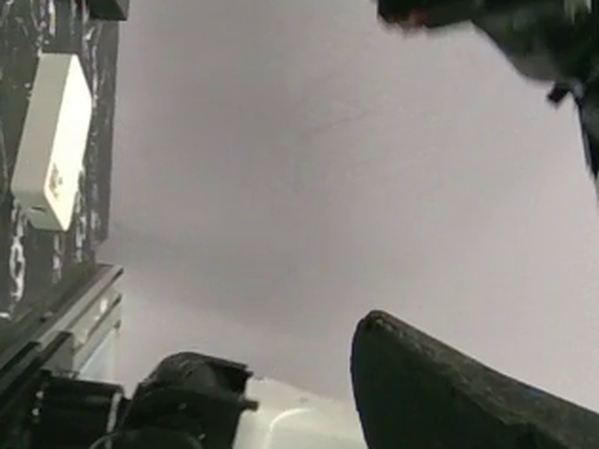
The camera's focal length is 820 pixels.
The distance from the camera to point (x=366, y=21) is 30.3 inches.
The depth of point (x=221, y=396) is 20.3 inches.
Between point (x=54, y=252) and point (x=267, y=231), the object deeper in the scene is point (x=267, y=231).
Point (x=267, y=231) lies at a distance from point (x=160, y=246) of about 4.2 inches.
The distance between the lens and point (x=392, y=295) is 32.6 inches.
